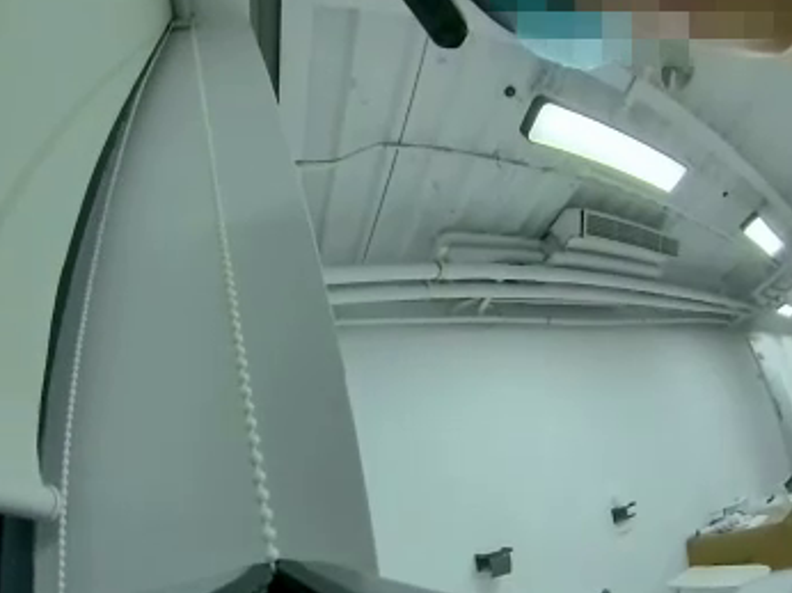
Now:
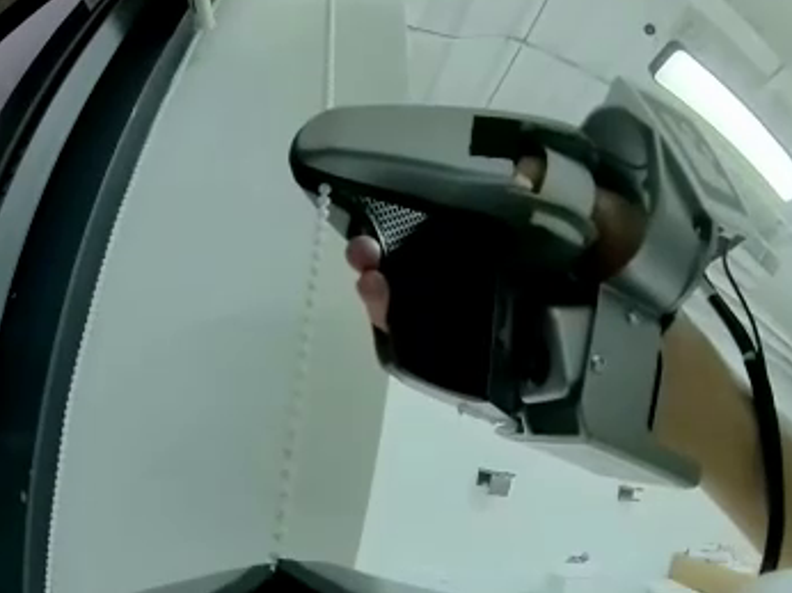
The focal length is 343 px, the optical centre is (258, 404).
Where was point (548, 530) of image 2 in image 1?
[560, 584]
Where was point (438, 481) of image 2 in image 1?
[439, 583]
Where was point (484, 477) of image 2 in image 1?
[483, 562]
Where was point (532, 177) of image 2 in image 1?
moved
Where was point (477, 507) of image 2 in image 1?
[485, 592]
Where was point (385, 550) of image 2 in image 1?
out of view
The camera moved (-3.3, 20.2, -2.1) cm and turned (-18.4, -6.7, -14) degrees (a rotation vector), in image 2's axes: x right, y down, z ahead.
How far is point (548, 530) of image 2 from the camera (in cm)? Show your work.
Match in image 1: (560, 584)
Lens distortion: too large to triangulate
Depth ≈ 149.8 cm
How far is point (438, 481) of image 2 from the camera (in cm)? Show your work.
Match in image 1: (439, 583)
Lens distortion: too large to triangulate
Depth ≈ 162.7 cm
